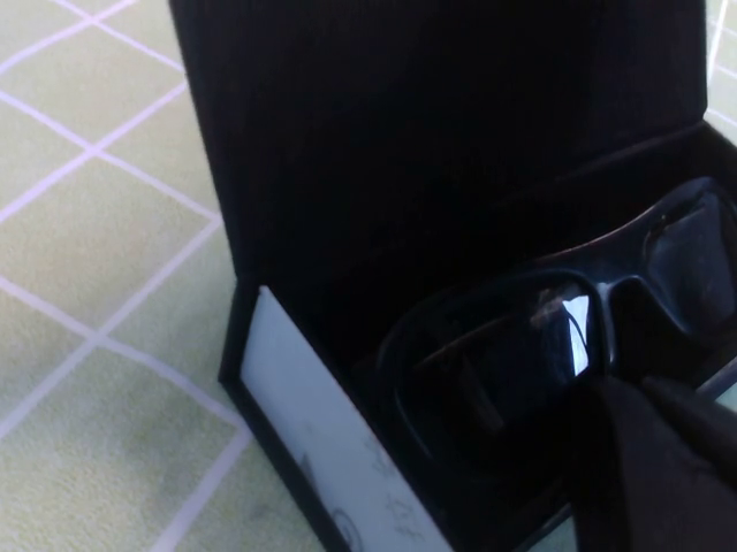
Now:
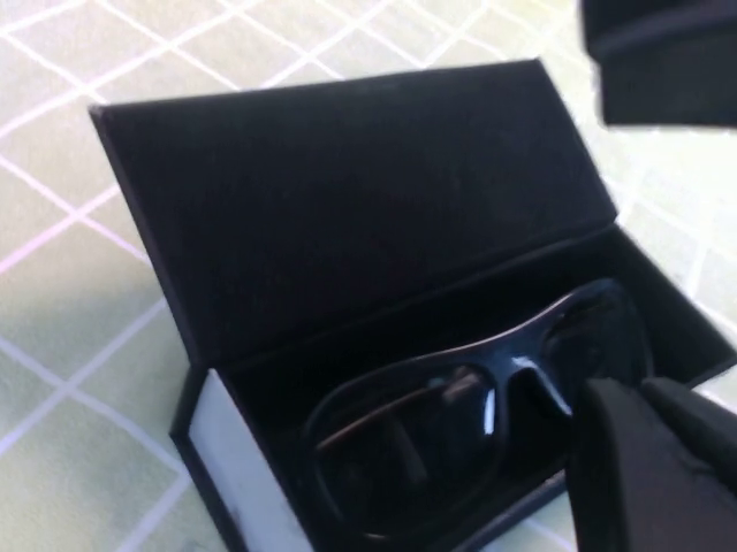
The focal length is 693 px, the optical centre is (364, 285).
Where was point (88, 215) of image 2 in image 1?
[105, 150]
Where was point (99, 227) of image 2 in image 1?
[119, 162]
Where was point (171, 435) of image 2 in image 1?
[221, 380]
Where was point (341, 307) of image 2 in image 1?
[414, 216]
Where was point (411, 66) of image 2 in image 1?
out of view
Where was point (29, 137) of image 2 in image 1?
[33, 71]
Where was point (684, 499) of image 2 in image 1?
on the gripper
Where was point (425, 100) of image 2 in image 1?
out of view
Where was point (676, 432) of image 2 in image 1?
on the gripper
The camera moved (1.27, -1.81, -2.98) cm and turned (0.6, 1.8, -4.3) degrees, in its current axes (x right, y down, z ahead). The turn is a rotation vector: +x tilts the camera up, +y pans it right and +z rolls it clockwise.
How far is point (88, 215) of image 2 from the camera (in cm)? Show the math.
Match in image 1: (105, 150)
Lens distortion: small
Without the rotation = (105, 150) rotated by (-0.6, -1.8, 4.3) degrees = (91, 136)
Shift in y = 136 − 215 = -79 px
Pixels from centre = 136 − 285 = -149 px
Depth = (focal length × move down − pixels from centre × move ahead) / shift = (693 × (-1.81) − (-149) × (-2.98)) / (-79) = (-1254.33 − 444.02) / (-79) = -1698.35 / (-79) = 21.5 cm
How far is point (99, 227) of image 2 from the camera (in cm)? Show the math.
Match in image 1: (119, 162)
Lens distortion: small
Without the rotation = (119, 162) rotated by (-0.6, -1.8, 4.3) degrees = (105, 149)
Shift in y = 149 − 227 = -78 px
Pixels from centre = 149 − 285 = -136 px
Depth = (focal length × move down − pixels from centre × move ahead) / shift = (693 × (-1.81) − (-136) × (-2.98)) / (-78) = (-1254.33 − 405.28) / (-78) = -1659.61 / (-78) = 21.3 cm
